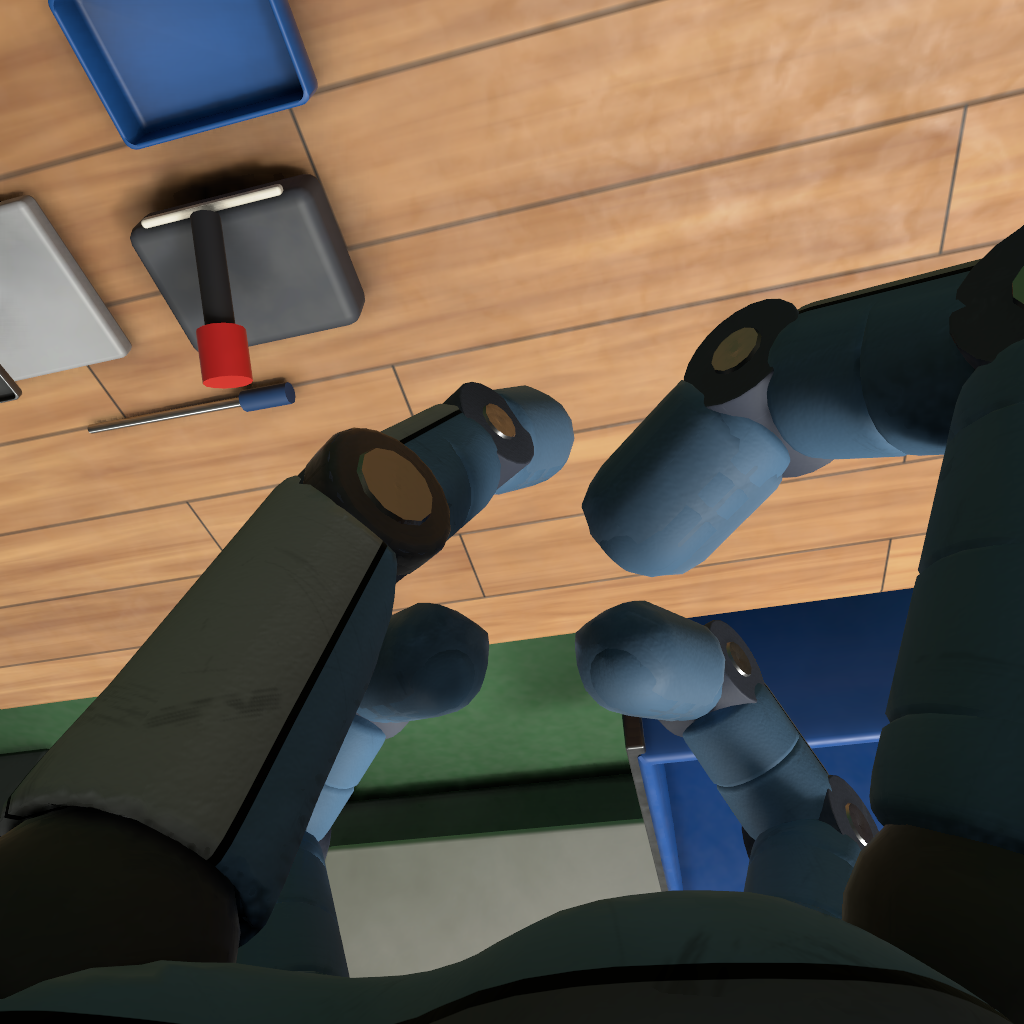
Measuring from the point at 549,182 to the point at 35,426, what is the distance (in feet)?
1.95

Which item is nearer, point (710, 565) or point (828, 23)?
point (828, 23)

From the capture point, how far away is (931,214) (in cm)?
60.7

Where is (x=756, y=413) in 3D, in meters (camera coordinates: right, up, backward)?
(0.028, 0.011, -0.084)

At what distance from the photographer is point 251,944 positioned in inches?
3.92

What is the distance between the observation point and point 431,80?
0.54 m

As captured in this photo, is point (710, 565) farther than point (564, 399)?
Yes

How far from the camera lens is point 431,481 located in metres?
0.09

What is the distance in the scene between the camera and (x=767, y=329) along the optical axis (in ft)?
0.28

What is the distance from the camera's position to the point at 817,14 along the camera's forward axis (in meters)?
0.51

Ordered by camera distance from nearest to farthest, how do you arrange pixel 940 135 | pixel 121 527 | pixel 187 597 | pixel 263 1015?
1. pixel 263 1015
2. pixel 187 597
3. pixel 940 135
4. pixel 121 527

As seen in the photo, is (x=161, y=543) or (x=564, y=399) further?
(x=161, y=543)

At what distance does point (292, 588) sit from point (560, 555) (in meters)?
0.83

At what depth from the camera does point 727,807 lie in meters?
1.97

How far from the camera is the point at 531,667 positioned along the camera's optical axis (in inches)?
99.58

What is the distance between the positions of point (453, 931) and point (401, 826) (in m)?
0.65

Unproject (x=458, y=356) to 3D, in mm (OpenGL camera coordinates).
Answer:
(-52, 152, -704)

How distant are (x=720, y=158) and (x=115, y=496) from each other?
72.7 centimetres

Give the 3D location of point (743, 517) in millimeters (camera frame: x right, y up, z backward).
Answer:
(29, -1, -92)

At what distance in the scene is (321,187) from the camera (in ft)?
1.92

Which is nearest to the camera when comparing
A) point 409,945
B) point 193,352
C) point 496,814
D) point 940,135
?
point 940,135

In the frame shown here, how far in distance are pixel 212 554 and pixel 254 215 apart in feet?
1.55

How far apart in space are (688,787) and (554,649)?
63.0cm
